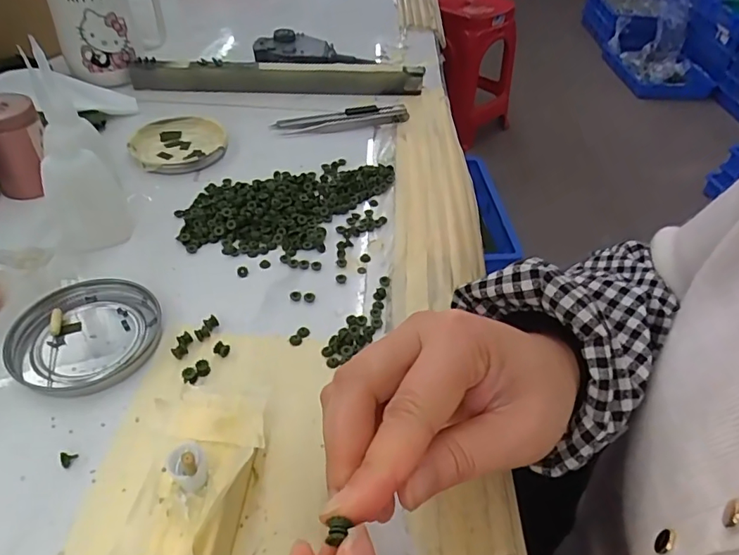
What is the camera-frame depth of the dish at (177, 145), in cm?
44.5
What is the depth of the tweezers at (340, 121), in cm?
48.9
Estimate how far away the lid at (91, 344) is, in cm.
29.0
